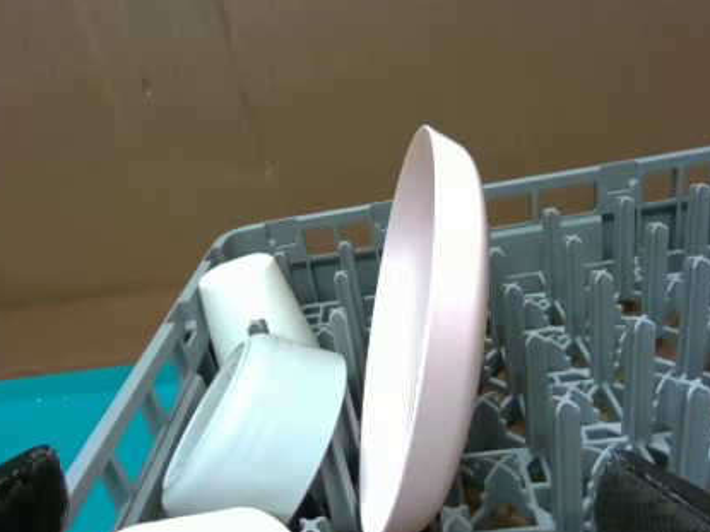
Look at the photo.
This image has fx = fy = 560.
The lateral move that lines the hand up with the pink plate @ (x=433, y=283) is 3.2 cm to the right.
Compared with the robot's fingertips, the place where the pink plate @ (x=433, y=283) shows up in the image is higher.
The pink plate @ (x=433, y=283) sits 17.4 cm from the camera.
